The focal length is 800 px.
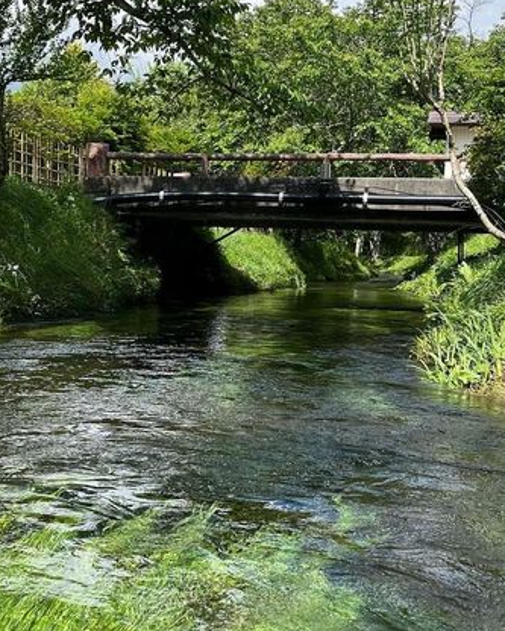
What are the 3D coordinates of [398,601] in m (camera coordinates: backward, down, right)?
(-3.58, 1.24, 0.63)

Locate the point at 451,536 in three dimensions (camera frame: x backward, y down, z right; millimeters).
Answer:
(-4487, 1194, 1063)

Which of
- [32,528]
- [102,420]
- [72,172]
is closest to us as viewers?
[32,528]

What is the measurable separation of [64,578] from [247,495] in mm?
1801

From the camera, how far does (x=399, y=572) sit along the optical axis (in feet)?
12.8

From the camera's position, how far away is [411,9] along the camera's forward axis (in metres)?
14.0

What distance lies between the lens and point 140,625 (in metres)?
3.03

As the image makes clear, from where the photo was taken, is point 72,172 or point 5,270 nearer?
point 5,270

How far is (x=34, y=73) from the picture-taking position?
587 inches

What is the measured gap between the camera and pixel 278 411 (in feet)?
25.6

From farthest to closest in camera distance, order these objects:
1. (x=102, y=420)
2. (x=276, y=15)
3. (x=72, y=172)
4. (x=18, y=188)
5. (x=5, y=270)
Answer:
1. (x=276, y=15)
2. (x=72, y=172)
3. (x=18, y=188)
4. (x=5, y=270)
5. (x=102, y=420)

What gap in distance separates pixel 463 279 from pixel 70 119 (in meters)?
13.2

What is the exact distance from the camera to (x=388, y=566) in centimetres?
397

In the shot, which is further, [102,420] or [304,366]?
[304,366]

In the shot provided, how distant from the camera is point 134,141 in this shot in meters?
26.2

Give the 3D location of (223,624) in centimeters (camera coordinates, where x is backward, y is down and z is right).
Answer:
(-315, 121, -12)

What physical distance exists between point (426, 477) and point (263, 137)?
12.2 metres

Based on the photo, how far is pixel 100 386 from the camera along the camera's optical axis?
844cm

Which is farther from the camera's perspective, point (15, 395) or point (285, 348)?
point (285, 348)

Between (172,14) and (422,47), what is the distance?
4.63 metres

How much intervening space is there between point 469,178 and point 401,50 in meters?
4.50

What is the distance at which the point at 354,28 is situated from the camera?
111 ft

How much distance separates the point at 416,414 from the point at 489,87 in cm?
1305
